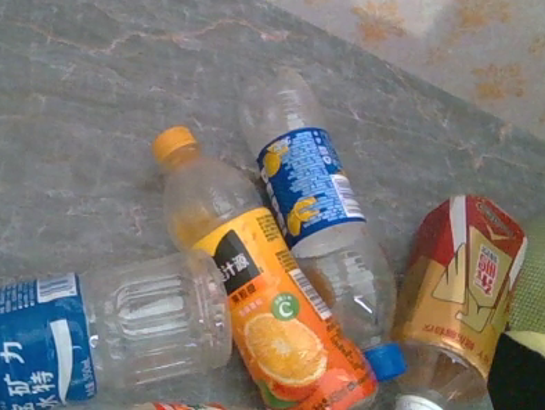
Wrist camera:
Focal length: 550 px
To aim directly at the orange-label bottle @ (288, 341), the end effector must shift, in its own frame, down.
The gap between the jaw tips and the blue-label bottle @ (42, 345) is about 0.187 meters.
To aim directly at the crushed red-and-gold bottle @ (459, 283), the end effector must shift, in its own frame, down.
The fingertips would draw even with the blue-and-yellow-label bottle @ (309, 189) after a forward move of 0.257 meters.
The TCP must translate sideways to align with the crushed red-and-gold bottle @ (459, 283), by 0.158 meters to the right.
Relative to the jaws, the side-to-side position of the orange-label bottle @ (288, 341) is 0.037 meters to the right.
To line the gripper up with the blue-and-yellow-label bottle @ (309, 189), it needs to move 0.059 meters to the right.
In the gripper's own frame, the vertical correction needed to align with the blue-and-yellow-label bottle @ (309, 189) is 0.108 meters down.
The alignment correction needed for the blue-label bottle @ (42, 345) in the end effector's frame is 0.084 meters to the left and 0.116 meters down.
